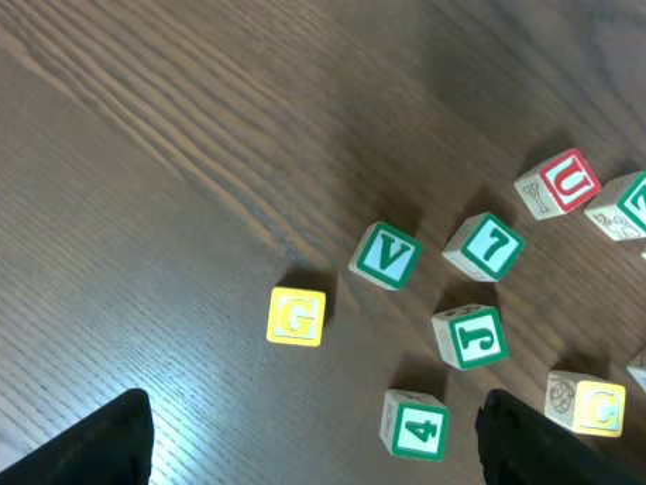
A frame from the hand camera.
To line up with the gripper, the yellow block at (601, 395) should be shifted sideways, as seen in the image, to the left.
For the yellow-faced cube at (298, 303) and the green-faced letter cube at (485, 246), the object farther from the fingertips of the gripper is the green-faced letter cube.
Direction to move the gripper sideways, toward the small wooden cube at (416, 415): right.
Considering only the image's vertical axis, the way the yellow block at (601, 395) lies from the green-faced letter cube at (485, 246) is down.
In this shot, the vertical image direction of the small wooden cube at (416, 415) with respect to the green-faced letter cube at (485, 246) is down.
